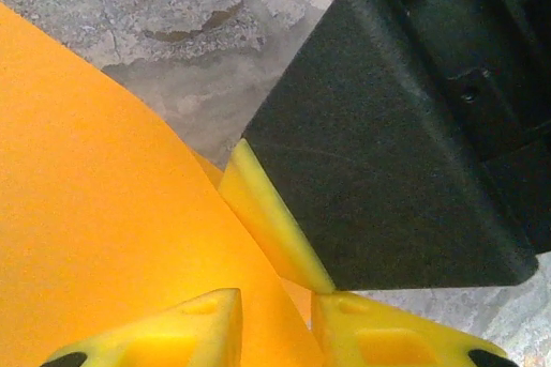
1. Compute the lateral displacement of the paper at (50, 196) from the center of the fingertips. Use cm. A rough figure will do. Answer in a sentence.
The horizontal offset in the image from the tool tip to the paper at (50, 196) is 7 cm left.
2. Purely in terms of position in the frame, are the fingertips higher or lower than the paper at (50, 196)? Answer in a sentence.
In the frame, the fingertips appear lower than the paper at (50, 196).
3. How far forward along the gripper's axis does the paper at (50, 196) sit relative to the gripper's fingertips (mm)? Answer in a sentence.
Depth-wise, along the approach, the paper at (50, 196) lies in front of the fingers by 35 mm.
